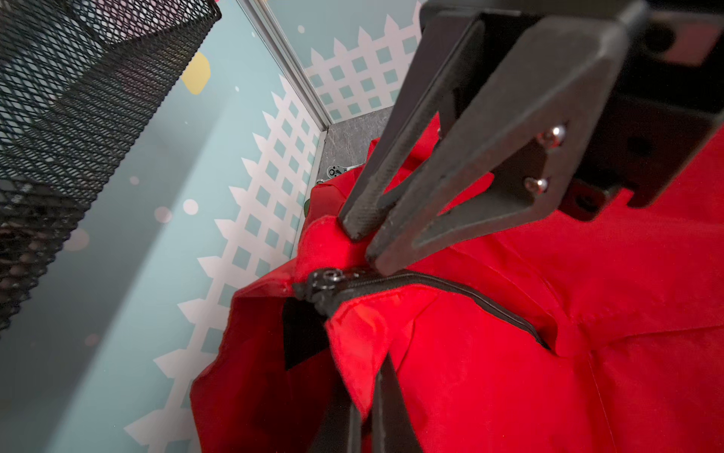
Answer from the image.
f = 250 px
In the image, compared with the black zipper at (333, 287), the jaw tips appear lower.
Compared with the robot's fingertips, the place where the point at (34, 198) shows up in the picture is higher.
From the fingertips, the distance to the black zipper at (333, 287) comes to 3.6 centimeters.
